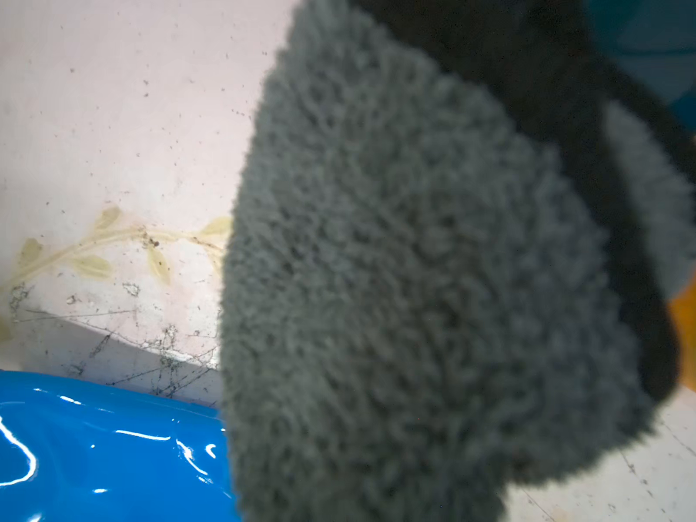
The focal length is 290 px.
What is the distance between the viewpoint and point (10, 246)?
19.8cm

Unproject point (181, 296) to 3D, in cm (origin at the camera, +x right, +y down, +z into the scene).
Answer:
(-10.8, 2.2, 19.3)

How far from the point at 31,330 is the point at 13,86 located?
152 mm

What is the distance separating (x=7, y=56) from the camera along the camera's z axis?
0.198 m

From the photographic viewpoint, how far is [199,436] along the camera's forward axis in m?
0.187

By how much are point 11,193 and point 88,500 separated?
19.2cm

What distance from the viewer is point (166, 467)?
0.619ft

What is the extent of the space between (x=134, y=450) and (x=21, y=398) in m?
0.073

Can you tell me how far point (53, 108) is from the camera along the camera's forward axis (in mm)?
196

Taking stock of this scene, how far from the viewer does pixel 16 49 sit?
197 millimetres

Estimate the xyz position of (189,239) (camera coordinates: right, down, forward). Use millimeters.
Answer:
(-103, -13, 192)

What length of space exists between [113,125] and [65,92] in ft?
0.129

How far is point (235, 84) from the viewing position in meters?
0.190

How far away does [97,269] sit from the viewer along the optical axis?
0.641 feet

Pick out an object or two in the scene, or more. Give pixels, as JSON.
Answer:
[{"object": "cloth", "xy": [415, 293]}]
